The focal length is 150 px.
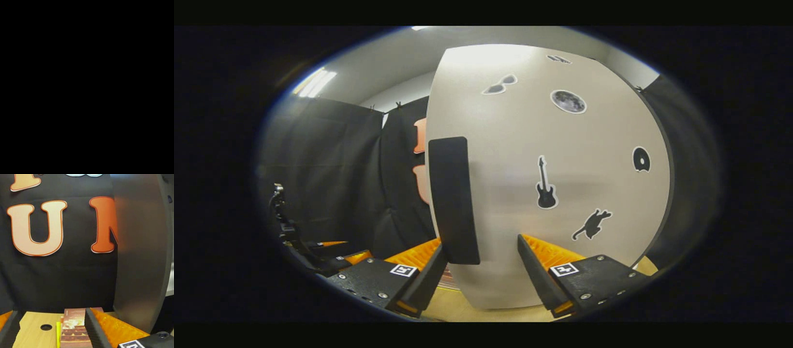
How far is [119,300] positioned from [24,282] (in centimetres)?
54.8

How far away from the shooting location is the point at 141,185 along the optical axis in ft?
0.994

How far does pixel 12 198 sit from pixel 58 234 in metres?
0.382

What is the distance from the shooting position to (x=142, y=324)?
330 mm

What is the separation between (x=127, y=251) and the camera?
0.486 m

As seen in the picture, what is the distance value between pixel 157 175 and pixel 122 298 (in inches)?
18.09

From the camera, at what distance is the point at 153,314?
28.7 centimetres

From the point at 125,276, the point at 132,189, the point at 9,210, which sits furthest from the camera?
the point at 9,210

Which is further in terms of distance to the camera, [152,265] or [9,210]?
[9,210]

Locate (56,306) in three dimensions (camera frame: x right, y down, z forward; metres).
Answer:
(-0.167, 0.315, 0.818)

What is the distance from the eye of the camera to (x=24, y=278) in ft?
2.563

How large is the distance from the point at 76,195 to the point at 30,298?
740mm

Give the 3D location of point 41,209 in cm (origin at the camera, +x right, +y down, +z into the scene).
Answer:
(-23.8, -31.5, 70.1)

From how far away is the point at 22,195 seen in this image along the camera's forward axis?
2.229 feet

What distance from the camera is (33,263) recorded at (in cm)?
76.8

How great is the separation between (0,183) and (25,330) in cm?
98.8

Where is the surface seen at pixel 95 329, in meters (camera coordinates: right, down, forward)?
(0.011, 0.067, 0.112)

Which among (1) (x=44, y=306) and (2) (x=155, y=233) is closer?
(2) (x=155, y=233)

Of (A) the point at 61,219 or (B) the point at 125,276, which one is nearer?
(B) the point at 125,276

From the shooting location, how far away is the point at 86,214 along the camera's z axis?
0.709 metres

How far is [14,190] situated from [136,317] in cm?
91.6

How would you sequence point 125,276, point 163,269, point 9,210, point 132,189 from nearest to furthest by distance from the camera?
point 163,269 < point 132,189 < point 125,276 < point 9,210

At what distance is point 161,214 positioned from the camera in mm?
255
